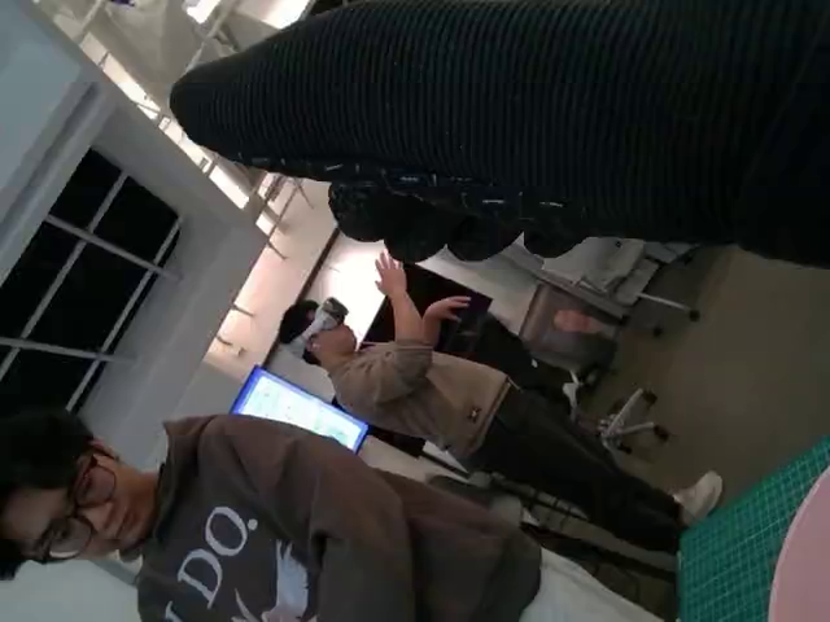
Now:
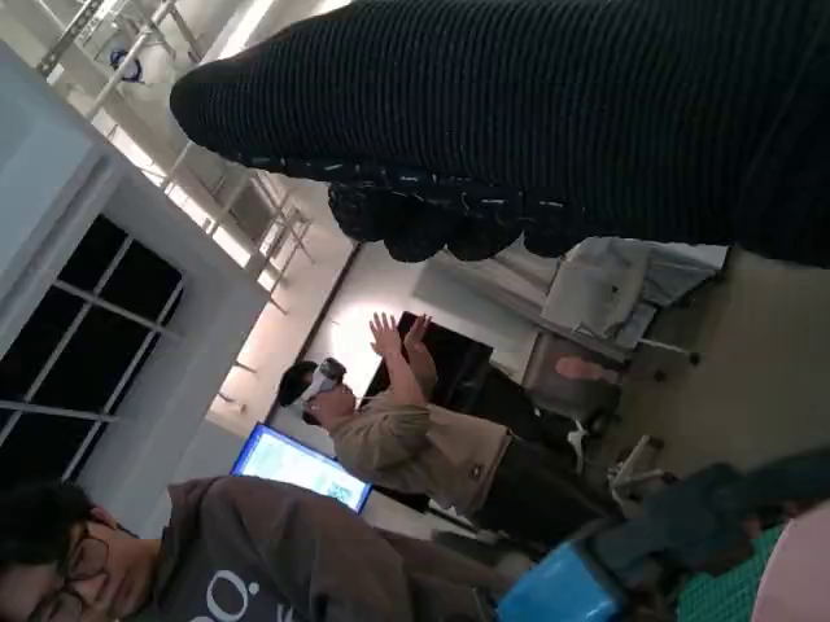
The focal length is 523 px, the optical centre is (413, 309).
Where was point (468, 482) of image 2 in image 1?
[466, 424]
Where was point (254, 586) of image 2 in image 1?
[253, 522]
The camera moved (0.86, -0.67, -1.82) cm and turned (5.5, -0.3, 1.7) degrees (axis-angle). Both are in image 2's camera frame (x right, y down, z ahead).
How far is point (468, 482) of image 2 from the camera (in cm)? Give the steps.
Match in image 1: (466, 424)
Lens distortion: small
Without the rotation = (466, 424) rotated by (-5.5, 0.3, -1.7) degrees = (474, 476)
Parallax in x = 474 - 468 = 6 px, too small to triangulate
Depth by eye ≈ 133.3 cm
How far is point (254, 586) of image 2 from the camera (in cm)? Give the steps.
Match in image 1: (253, 522)
Lens distortion: small
Without the rotation = (253, 522) rotated by (-5.5, 0.3, -1.7) degrees = (256, 588)
Parallax in x = 256 - 254 = 2 px, too small to triangulate
Depth by eye ≈ 62.6 cm
